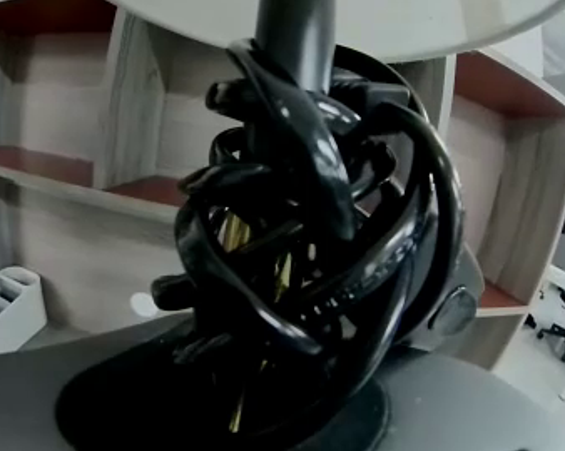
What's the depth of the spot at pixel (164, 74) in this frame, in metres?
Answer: 0.261 m
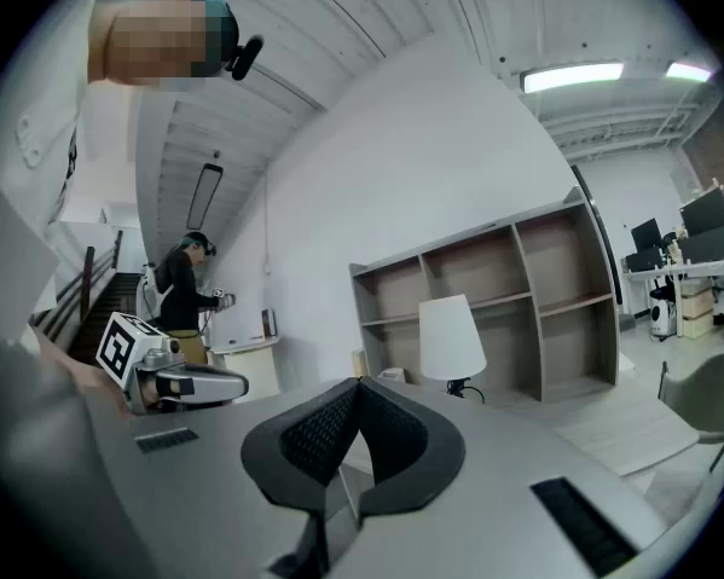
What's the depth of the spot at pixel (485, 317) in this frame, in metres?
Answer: 0.589 m
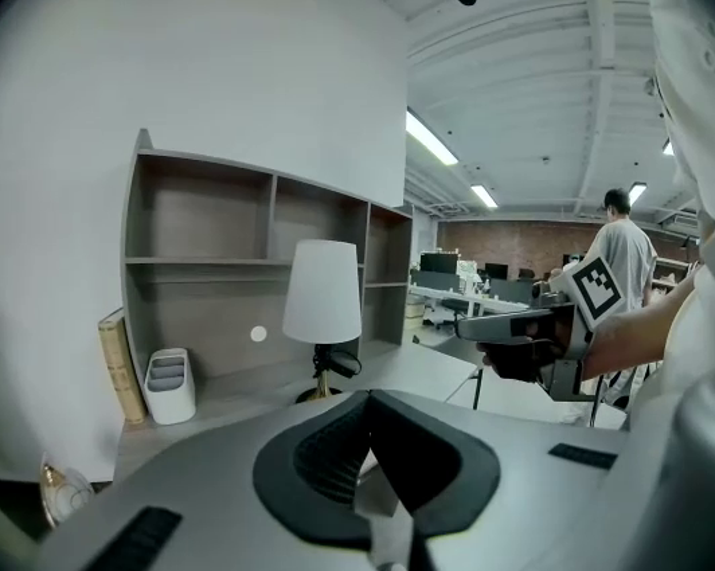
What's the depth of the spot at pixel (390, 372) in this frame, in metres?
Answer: 0.633 m
